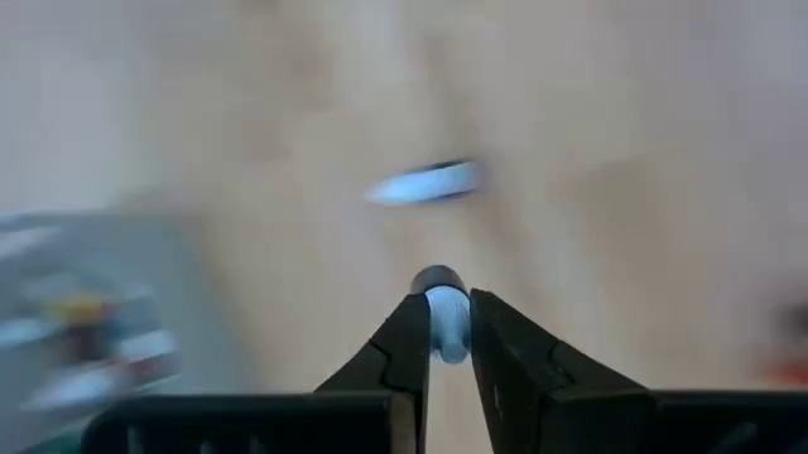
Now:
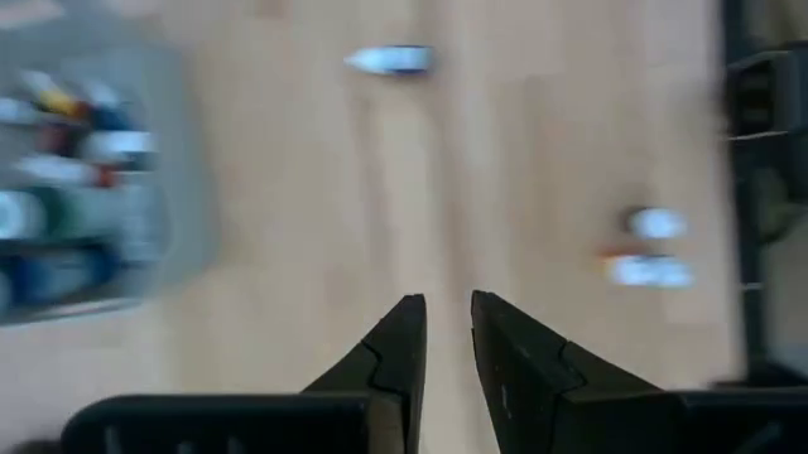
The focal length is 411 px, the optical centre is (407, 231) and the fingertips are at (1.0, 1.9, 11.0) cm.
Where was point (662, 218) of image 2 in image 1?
out of view
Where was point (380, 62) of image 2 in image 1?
[413, 191]
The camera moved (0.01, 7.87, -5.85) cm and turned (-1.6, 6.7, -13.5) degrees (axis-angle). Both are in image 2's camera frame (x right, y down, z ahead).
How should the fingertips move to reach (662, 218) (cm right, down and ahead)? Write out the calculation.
In image 1: out of view, so can't triangulate
Depth ~ 24.2 cm
Right of the camera ~ 15.2 cm
Down from the camera ~ -0.8 cm
Offset = (right, down, depth) - fingertips = (15.2, -0.8, 24.2) - (1.0, 1.9, 11.0) = (14.2, -2.7, 13.2) cm
Between the fingers? no
